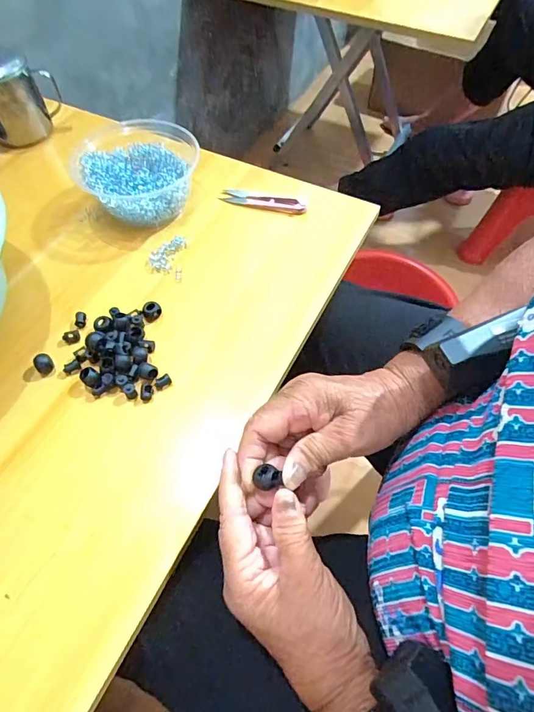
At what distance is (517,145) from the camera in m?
0.843

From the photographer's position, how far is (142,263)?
43.8cm

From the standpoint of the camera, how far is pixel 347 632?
0.792 ft

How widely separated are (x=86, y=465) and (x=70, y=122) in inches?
18.62

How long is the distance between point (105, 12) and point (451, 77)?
40.45 inches

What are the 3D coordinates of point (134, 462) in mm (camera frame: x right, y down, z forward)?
(-109, 87, 346)

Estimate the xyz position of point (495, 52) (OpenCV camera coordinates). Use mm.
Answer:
(578, -766, 1065)

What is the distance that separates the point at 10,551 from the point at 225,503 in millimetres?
165

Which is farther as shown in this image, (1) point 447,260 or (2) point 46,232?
(1) point 447,260

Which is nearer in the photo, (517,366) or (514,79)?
(517,366)

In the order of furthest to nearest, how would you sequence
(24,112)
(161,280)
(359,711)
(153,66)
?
1. (153,66)
2. (24,112)
3. (161,280)
4. (359,711)

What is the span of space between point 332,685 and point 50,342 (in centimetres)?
34.9

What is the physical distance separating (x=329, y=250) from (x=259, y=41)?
1.033 metres

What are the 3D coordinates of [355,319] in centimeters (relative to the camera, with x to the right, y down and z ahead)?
(9.6, -4.0, 45.9)

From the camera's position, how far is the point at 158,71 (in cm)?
86.3

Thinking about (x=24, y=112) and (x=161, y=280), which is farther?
(x=24, y=112)

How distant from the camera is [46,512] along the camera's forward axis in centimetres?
32.0

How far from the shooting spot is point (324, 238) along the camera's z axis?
0.476 meters

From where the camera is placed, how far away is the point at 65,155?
574 millimetres

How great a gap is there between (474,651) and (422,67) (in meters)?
1.411

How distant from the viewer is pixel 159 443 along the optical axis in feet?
1.162

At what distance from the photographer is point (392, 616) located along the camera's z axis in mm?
252

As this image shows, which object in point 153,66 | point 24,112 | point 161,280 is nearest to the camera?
point 161,280
